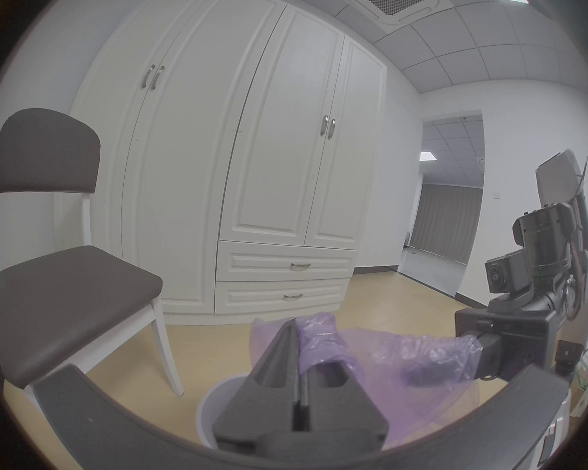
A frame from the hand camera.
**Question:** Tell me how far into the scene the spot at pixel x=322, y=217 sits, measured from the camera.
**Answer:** 83.5 centimeters

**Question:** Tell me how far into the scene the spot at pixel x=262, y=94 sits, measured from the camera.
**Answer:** 56.8 centimeters

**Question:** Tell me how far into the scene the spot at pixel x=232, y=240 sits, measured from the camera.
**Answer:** 67.2 centimeters

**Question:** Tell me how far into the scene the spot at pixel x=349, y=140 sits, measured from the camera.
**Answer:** 79.4 centimeters

